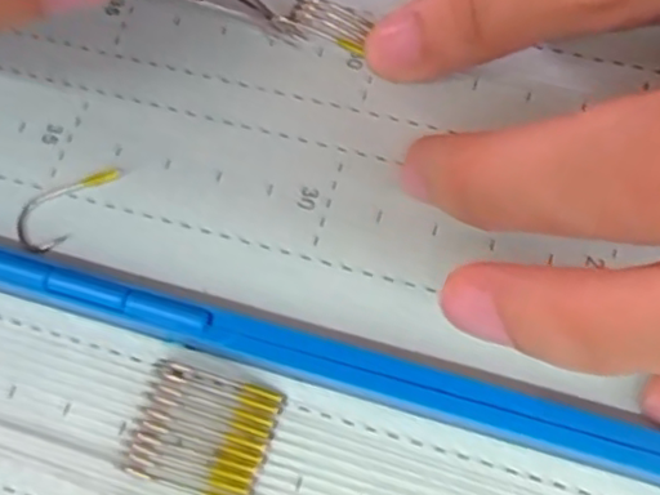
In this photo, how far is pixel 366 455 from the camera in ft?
0.393

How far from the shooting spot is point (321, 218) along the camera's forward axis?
0.443ft

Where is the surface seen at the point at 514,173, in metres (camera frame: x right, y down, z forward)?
(0.024, -0.010, 0.099)

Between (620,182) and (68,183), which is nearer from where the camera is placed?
(620,182)

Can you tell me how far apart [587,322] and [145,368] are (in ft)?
0.235

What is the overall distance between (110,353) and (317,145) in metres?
0.052

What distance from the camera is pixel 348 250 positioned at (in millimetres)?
133

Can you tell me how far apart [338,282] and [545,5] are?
0.182 feet

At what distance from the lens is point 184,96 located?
0.146 meters

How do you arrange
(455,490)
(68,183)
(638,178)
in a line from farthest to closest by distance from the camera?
(68,183), (455,490), (638,178)

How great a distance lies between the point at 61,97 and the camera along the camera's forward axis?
0.486 ft

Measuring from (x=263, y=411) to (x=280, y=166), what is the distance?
0.145ft

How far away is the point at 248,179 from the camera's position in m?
0.139

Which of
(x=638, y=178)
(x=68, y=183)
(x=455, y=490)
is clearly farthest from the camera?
(x=68, y=183)

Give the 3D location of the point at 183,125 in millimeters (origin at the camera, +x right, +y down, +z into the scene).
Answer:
(-28, -23, 144)

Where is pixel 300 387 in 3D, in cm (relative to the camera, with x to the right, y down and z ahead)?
(-0.5, 2.3, 12.4)

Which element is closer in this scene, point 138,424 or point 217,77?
point 138,424

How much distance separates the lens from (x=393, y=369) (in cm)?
11.8

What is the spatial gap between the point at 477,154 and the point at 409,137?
0.036 meters

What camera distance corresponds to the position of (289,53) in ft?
0.487

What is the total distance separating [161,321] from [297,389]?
0.080 ft

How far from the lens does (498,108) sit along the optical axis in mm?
142
